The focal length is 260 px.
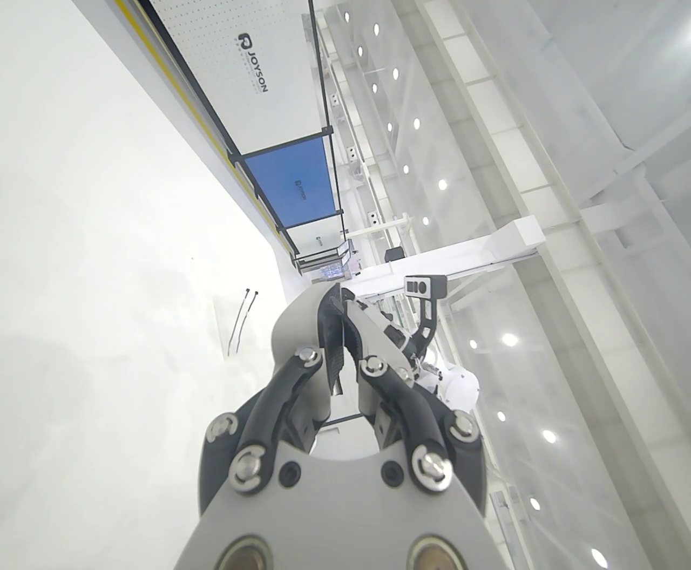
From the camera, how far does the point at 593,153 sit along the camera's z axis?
223.5cm

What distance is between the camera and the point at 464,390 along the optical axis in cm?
36.3

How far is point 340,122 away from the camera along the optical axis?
16.781ft

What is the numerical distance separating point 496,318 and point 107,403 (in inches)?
171.64

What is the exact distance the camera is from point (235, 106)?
1.70 meters

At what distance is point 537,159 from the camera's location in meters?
2.71

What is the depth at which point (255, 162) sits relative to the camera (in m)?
2.17

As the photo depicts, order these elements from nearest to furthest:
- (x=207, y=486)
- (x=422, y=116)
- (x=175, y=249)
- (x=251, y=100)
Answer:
(x=207, y=486) < (x=175, y=249) < (x=251, y=100) < (x=422, y=116)

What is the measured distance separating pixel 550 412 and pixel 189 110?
4814mm

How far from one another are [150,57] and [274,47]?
0.69 meters

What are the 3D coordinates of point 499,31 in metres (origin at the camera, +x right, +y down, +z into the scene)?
(1.869, -3.196, 2.750)

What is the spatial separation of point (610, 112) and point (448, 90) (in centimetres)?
219.9

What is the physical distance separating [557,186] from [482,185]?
3.120 feet

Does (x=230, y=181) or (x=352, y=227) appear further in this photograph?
(x=352, y=227)

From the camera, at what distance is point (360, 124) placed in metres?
5.21

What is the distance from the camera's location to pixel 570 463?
2.92m

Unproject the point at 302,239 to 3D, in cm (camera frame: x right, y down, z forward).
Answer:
(-55.9, -90.2, 356.6)

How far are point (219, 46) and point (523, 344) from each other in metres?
4.30

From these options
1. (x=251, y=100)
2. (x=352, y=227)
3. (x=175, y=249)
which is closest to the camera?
(x=175, y=249)

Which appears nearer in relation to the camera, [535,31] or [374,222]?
[535,31]

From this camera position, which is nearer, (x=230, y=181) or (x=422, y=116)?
(x=230, y=181)

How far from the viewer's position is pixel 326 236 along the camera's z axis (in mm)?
3682

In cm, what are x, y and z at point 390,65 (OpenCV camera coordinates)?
(90.2, -428.8, 436.7)
